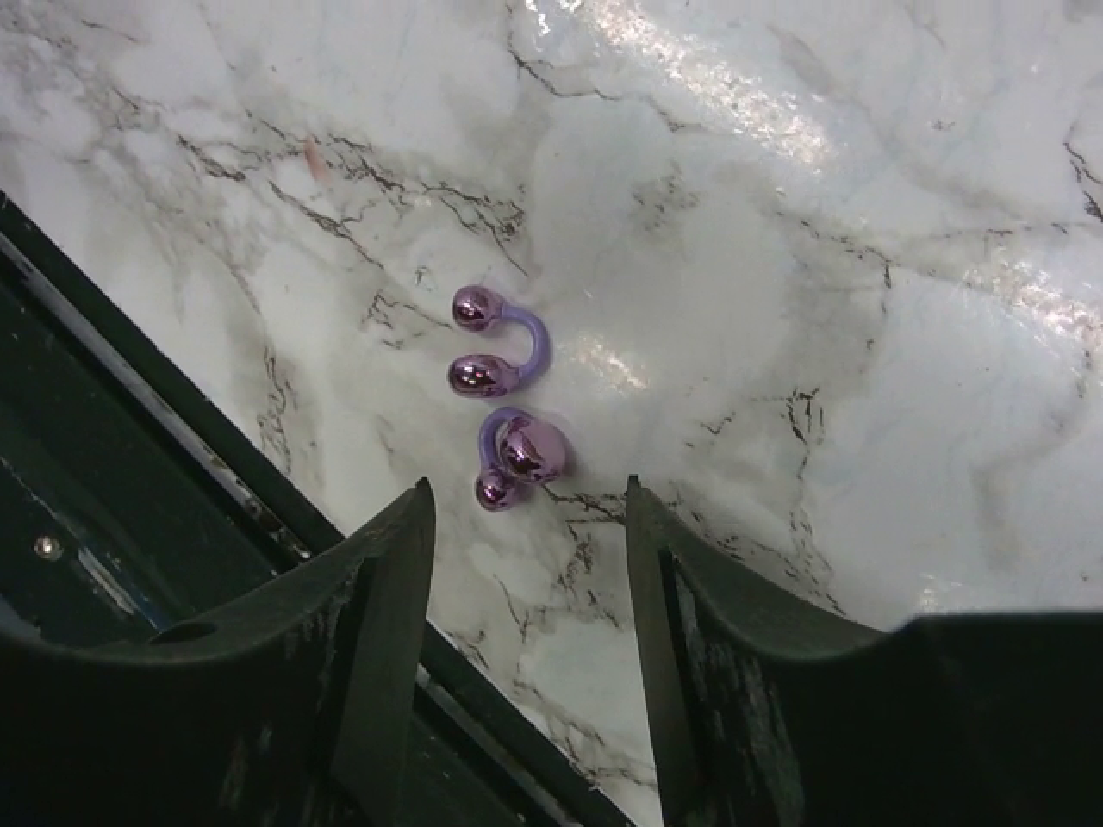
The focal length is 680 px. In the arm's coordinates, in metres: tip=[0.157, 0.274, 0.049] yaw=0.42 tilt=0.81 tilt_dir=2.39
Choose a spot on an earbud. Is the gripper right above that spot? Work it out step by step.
Earbud: pixel (523, 448)
Going straight down, the gripper lands at: (585, 471)
Gap right in the image ≈ -0.012 m
Gap up in the image ≈ 0.008 m
Image right, in the arm's axes = (cos(yaw), sin(yaw)) = (cos(0.42), sin(0.42)) = (0.913, 0.408)
Image up, in the arm's axes = (-sin(yaw), cos(yaw)) = (-0.408, 0.913)
Move = gap right · image right + gap up · image up = -0.012 · (0.913, 0.408) + 0.008 · (-0.408, 0.913) = (-0.014, 0.002) m
Target = tip + move = (0.157, 0.274) + (-0.014, 0.002) = (0.143, 0.276) m
Length of the move = √((-0.014)² + 0.002²) = 0.014 m
Lined up (within 0.02 m)? 0.014 < 0.02, so yes
